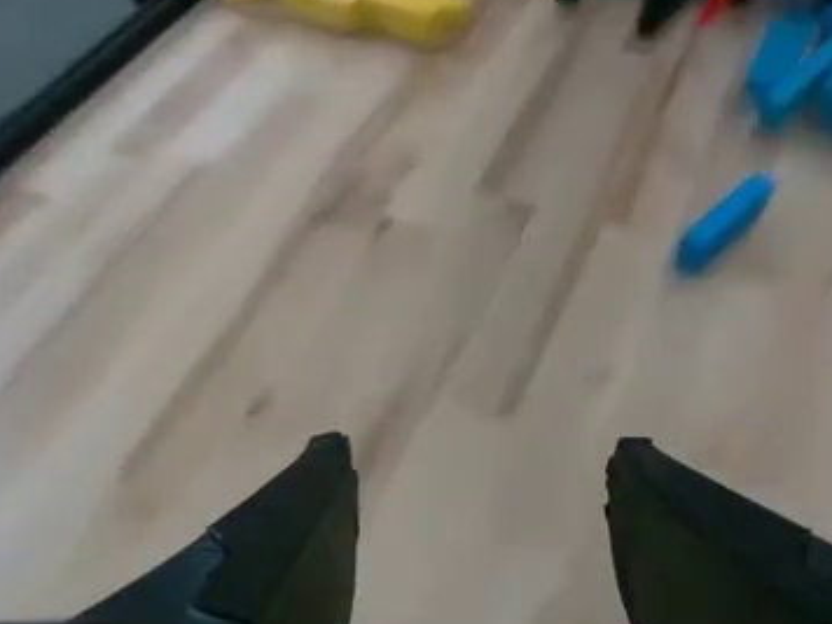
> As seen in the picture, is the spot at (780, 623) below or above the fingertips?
Below
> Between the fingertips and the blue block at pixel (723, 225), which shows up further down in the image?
The fingertips
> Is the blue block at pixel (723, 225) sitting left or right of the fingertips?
Right
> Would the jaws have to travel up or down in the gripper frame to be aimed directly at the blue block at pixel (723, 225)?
Down
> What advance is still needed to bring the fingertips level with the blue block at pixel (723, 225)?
340 mm
